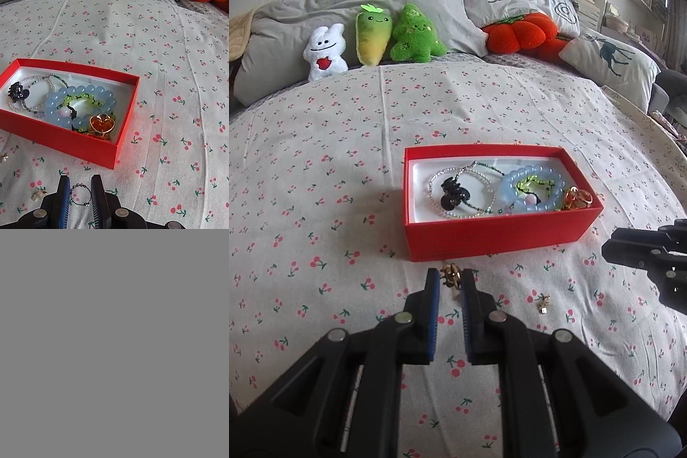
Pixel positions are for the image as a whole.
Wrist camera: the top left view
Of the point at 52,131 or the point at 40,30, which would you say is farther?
the point at 40,30

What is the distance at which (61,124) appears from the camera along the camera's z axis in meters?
0.166

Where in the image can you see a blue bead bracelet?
(80, 105)

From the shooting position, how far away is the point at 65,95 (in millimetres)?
187

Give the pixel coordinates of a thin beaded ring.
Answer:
(80, 195)

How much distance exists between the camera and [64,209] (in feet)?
0.246

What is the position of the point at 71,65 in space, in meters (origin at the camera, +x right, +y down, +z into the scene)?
(-0.050, -0.062, 0.202)

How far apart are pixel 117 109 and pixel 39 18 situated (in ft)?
1.162

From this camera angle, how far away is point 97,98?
0.620 ft

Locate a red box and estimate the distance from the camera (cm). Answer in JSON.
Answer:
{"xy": [52, 133], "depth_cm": 15.4}

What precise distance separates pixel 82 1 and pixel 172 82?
0.318 m

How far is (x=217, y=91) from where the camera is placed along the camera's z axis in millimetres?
261

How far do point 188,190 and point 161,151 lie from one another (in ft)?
0.183

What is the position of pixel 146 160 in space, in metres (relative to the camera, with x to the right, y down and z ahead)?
(0.037, 0.050, 0.184)

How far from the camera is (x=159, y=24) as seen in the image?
0.345 metres

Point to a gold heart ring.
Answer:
(102, 123)

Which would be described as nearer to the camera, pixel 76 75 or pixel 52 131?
pixel 52 131

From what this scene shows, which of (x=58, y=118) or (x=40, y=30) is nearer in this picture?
(x=58, y=118)

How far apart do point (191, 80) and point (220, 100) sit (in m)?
0.060

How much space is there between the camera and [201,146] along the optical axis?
0.646 ft

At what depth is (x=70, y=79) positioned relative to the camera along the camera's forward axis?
0.206m
